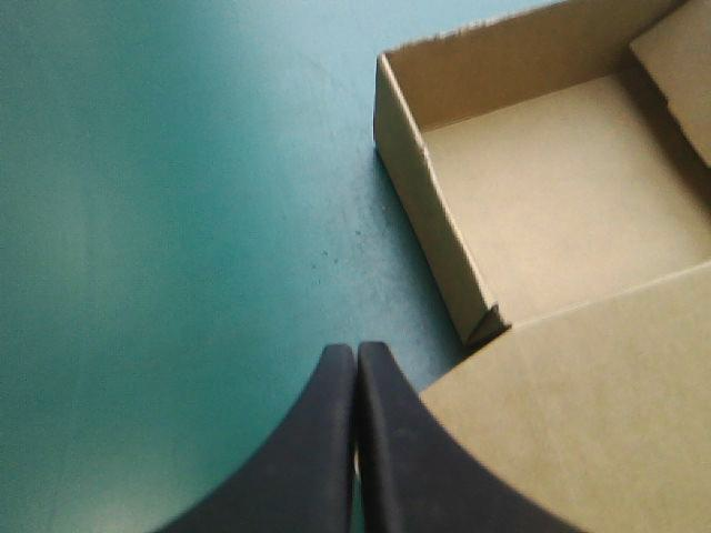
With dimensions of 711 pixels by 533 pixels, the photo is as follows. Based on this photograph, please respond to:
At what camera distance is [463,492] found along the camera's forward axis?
66 millimetres

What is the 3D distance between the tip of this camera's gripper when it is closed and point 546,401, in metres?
0.180

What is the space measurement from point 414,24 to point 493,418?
1.192 ft

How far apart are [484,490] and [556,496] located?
0.725 ft

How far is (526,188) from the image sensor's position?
1.381ft

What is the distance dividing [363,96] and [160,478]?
0.325 metres

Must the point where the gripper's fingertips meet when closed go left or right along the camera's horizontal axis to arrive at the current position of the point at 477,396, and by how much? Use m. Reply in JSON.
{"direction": "right", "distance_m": 0.060}

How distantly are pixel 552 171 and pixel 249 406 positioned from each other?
28.3 centimetres

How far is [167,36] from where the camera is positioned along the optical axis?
500 millimetres

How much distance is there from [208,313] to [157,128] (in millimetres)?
171

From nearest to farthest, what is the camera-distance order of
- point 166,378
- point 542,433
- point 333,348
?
point 333,348
point 542,433
point 166,378

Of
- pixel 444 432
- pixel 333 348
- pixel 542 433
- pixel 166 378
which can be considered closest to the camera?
pixel 444 432

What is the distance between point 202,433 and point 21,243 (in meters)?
0.205

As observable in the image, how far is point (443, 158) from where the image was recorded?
433mm

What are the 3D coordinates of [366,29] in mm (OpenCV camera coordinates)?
(13, -189, 497)

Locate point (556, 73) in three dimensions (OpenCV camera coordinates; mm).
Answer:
(160, -130, 434)

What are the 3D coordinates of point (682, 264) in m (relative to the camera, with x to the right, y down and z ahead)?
(0.234, 0.018, 0.393)

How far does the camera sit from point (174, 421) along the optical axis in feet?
1.201

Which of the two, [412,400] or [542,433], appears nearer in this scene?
[412,400]

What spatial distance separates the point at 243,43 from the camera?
1.621 feet

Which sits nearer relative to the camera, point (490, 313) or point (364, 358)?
point (364, 358)

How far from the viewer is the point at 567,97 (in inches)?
17.83

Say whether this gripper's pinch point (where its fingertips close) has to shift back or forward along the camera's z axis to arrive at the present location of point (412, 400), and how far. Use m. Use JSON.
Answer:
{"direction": "back", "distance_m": 0.028}

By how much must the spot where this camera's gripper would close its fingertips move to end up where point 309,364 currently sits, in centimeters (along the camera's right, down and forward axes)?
(-3.0, 5.5, 25.8)

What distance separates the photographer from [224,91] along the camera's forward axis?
0.474 meters

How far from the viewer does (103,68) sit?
0.487m

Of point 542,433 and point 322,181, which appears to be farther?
point 322,181
